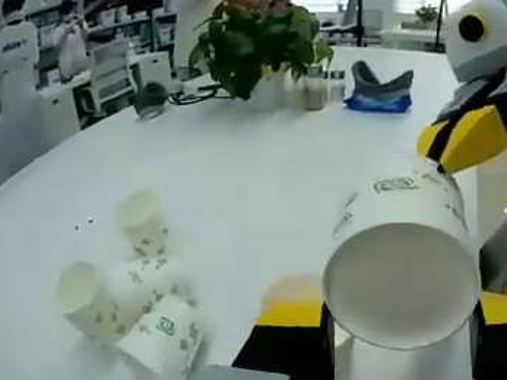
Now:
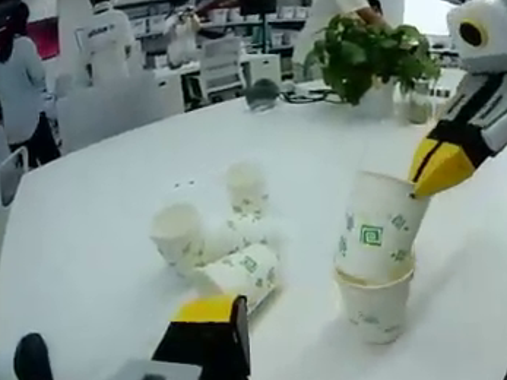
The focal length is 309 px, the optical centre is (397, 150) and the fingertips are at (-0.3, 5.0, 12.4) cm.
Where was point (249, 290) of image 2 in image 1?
[175, 357]
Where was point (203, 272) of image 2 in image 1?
[121, 347]
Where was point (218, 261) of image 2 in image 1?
[135, 327]
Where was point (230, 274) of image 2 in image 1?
[148, 343]
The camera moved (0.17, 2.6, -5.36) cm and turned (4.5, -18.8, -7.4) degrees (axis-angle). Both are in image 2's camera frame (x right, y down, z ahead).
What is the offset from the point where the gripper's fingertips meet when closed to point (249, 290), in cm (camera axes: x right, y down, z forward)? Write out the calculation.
Match in image 1: (175, 357)
Lens distortion: too large to triangulate
Estimated depth ≈ 25.4 cm
Right of the camera ≈ -14.4 cm
Down from the camera ≈ 13.6 cm
Offset = (right, down, depth) - fingertips = (-14.4, 13.6, 25.4) - (-0.3, 5.0, 12.4) = (-14.1, 8.6, 13.0) cm
Would the fingertips close on that exact spot? no
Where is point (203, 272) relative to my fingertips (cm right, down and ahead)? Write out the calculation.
Match in image 1: (121, 347)
Lens distortion: too large to triangulate
Estimated depth ≈ 23.4 cm
Right of the camera ≈ -18.3 cm
Down from the camera ≈ 11.5 cm
Offset = (right, down, depth) - fingertips = (-18.3, 11.5, 23.4) - (-0.3, 5.0, 12.4) = (-18.0, 6.5, 11.0) cm
Would the fingertips close on that exact spot? no
